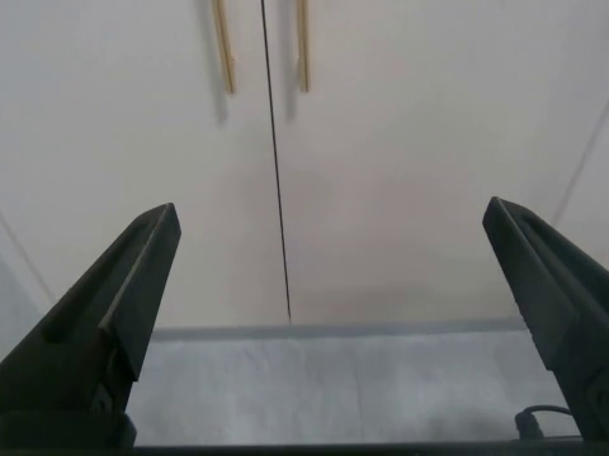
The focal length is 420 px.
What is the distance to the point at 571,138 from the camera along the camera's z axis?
1.764 feet

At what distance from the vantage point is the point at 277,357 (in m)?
0.871

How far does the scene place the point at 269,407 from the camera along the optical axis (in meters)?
0.799

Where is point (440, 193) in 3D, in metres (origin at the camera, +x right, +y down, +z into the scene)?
(0.194, -0.050, 0.590)

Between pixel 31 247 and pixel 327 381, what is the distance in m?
0.581

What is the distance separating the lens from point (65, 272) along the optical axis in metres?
0.664

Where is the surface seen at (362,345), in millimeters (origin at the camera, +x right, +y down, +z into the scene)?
(123, 253, 887)

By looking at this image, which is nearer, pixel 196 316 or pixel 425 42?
pixel 425 42

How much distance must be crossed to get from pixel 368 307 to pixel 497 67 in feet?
1.502

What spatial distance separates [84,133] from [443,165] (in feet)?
1.510

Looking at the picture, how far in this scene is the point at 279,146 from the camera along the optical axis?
52.8 cm

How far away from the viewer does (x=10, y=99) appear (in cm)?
46.8

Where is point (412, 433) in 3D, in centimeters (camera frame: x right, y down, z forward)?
(20.0, 38.1, 75.4)

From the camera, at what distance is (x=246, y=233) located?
0.626m

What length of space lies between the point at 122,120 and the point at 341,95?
264mm

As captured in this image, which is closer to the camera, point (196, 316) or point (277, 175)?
point (277, 175)

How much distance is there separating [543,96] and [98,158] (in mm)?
558

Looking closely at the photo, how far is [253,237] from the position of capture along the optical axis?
63.3 centimetres

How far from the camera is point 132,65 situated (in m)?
0.450

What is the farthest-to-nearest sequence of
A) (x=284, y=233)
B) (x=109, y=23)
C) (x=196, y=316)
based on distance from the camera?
1. (x=196, y=316)
2. (x=284, y=233)
3. (x=109, y=23)

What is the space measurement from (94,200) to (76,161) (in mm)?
64

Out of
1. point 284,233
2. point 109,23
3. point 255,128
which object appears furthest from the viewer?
point 284,233

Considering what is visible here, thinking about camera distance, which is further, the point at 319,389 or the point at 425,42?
the point at 319,389
